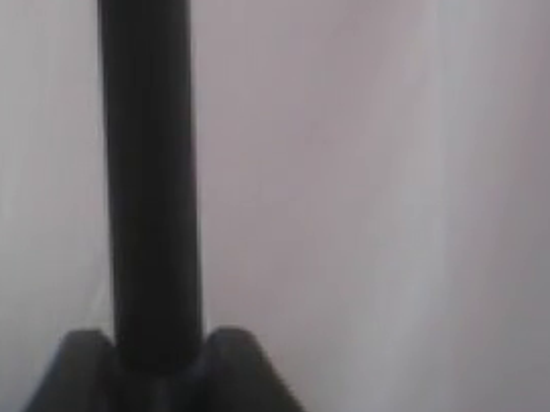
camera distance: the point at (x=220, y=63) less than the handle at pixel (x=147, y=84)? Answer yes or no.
no
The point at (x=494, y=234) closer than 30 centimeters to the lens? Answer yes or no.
no
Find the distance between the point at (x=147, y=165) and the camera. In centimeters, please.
The camera is 9.7 centimeters from the point at (x=147, y=165).
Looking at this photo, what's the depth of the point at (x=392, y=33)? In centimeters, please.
69.6 centimeters.
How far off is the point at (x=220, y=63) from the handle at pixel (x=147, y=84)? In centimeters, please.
Just about 69.3 centimeters.
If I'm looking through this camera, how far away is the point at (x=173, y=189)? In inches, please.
Roughly 3.8 inches from the viewpoint.
